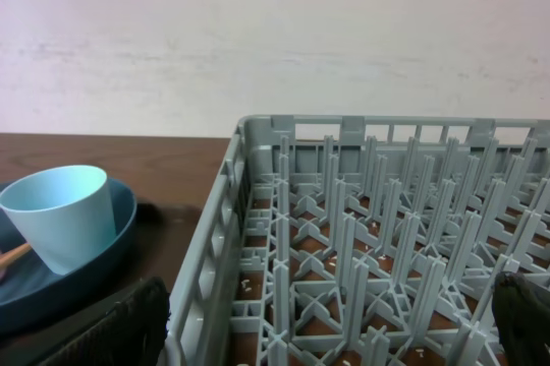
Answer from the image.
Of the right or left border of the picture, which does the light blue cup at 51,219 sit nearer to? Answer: Left
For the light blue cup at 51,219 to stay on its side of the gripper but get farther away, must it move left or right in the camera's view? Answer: Left
